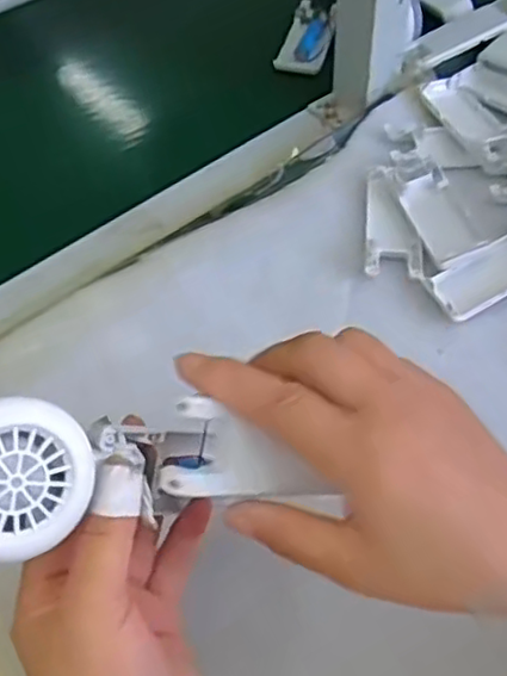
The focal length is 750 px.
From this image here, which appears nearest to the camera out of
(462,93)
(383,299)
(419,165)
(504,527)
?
(504,527)

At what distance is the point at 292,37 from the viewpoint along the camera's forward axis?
2.216 ft

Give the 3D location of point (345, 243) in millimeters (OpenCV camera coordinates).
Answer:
(64, -65, 515)

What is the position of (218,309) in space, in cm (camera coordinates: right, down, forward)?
(-2.2, -1.9, 49.8)

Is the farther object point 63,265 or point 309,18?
point 309,18

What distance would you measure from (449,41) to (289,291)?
1.024 feet

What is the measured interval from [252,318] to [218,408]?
8.70 inches

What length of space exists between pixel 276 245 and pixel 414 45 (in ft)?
0.814

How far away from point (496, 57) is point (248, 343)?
349 millimetres

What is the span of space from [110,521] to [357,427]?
0.098m

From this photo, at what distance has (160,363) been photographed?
1.573ft

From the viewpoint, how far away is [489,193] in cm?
53.2

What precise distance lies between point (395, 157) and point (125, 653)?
409 mm

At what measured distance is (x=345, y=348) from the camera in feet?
0.925

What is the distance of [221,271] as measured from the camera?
1.680 ft

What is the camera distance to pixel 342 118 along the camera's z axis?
1.991 ft

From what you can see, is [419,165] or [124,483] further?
[419,165]

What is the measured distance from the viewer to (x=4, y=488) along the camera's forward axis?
259mm

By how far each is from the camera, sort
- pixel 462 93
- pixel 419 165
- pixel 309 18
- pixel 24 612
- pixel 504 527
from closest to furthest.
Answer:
pixel 504 527
pixel 24 612
pixel 419 165
pixel 462 93
pixel 309 18

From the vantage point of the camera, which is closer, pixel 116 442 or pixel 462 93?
pixel 116 442

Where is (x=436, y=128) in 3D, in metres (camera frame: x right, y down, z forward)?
(0.142, -0.164, 0.578)

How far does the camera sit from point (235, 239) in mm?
526

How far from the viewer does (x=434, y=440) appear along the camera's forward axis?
26.1cm
